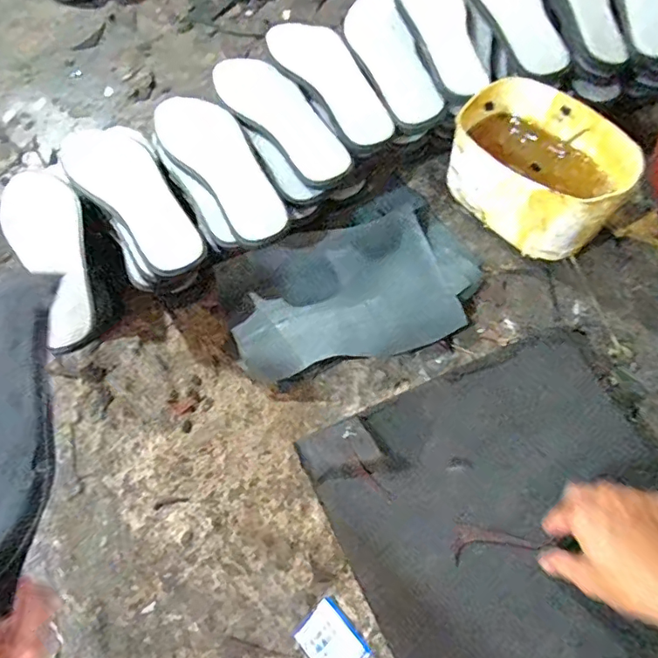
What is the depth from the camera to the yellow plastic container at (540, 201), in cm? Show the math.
Opposite edges: (462, 106), (609, 218)
True size across the view ≈ 22.7 cm
Apparent size = √((609 - 462)² + (218 - 106)²) = 185 px
Focal length ≈ 500 px
Depth = focal length · true size / apparent size = 500 · 22.7 / 185 = 61.4 cm
